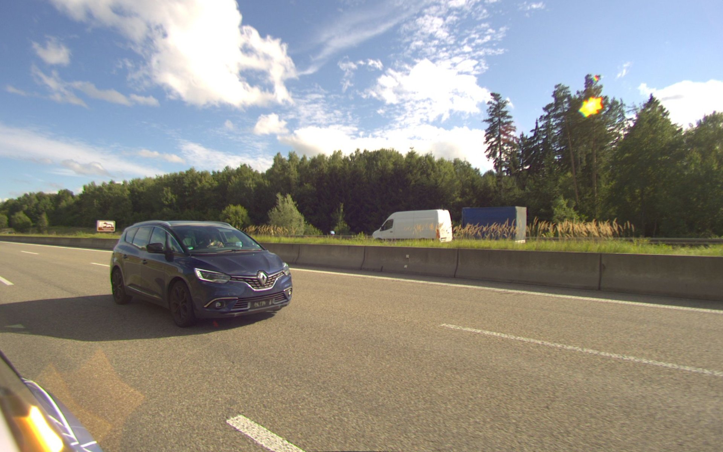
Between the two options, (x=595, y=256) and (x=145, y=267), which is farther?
(x=595, y=256)

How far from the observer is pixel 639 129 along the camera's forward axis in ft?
156

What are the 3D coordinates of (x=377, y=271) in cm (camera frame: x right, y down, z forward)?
(73, 150, 1248)

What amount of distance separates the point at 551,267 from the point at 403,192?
58.8m

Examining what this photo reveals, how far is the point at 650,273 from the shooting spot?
7.90 metres

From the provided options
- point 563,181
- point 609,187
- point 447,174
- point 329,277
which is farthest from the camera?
point 447,174

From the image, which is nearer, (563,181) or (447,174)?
(563,181)

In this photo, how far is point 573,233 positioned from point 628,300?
249 centimetres

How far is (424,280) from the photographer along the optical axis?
10.4 metres

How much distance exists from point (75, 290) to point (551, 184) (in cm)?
6159

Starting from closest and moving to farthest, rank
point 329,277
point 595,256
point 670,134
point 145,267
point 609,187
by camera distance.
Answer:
point 145,267
point 595,256
point 329,277
point 670,134
point 609,187

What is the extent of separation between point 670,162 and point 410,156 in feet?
119

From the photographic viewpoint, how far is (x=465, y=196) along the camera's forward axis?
6355cm

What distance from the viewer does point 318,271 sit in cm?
1312

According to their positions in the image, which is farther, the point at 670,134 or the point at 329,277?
the point at 670,134

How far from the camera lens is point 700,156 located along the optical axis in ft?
130

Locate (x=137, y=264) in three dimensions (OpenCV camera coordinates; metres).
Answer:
(-4.15, 0.74, 7.14)

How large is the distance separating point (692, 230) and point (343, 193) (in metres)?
51.7

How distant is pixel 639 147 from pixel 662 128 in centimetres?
337

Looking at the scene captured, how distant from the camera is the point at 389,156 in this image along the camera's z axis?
251ft

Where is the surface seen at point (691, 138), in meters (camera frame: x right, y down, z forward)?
(41.43, -10.35, 46.31)

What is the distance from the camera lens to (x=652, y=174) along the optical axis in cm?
4770

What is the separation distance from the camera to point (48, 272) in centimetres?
1424
